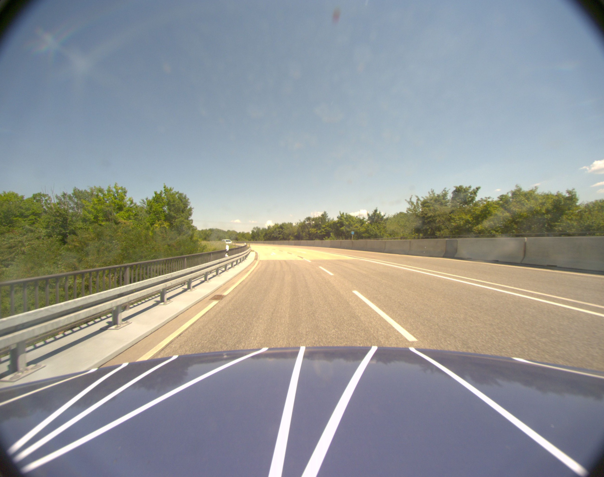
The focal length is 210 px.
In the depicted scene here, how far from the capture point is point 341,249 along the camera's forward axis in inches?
1130

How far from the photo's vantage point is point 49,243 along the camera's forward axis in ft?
86.4

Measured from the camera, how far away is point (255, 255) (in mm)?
22214

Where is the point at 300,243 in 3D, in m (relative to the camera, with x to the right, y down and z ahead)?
(-0.51, 0.58, 47.39)

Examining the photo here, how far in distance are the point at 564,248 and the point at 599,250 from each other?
89cm

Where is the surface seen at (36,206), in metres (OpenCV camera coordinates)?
(-55.90, -7.16, 44.37)

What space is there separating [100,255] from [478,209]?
36.6 meters

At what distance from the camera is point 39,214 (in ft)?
149

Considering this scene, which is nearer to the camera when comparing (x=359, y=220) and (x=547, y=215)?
(x=547, y=215)

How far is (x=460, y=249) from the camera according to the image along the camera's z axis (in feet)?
40.6

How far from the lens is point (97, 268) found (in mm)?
21716

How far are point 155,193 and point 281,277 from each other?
34773mm

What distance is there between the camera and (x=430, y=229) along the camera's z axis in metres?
26.3

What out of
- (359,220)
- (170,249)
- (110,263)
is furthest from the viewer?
(359,220)

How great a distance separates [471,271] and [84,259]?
3147 centimetres

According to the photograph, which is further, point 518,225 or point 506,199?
point 506,199

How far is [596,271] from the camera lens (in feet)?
22.6

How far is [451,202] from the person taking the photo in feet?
82.6

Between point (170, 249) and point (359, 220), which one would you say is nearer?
point (170, 249)

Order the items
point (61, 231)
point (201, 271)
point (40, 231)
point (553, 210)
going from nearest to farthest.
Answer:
1. point (201, 271)
2. point (553, 210)
3. point (61, 231)
4. point (40, 231)

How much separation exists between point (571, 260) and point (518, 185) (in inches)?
422

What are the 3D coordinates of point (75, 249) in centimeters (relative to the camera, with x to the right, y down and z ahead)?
(-2659, 97, 2473)

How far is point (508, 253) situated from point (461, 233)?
1082cm
